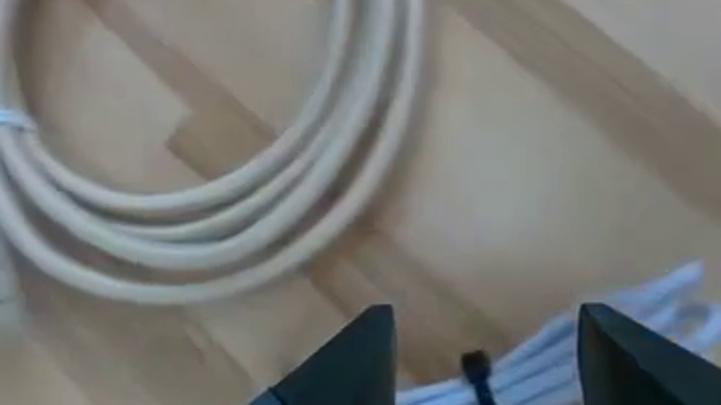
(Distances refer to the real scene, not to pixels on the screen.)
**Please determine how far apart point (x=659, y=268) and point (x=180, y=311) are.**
13.1 cm.

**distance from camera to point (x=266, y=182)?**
17.5 cm.

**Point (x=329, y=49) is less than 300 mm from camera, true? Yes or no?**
Yes.

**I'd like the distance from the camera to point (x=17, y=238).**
19.0 cm.

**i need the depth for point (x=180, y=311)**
19.4 cm.

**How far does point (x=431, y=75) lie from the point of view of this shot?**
17.0 cm.

